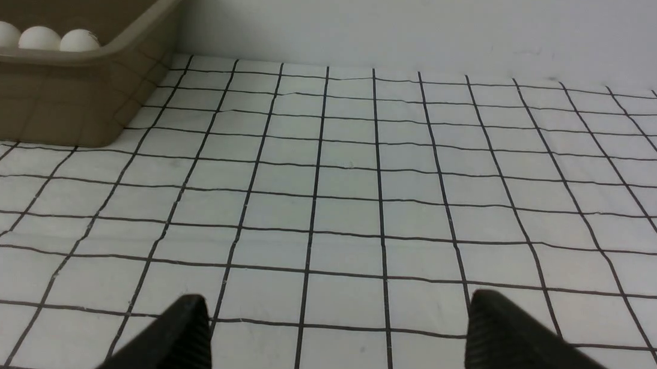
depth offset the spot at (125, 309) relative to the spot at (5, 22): -210 mm
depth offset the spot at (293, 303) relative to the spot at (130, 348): 219 mm
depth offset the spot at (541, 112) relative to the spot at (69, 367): 244 mm
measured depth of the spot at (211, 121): 477 mm
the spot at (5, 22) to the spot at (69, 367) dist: 383 mm
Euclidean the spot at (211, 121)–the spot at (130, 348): 402 mm
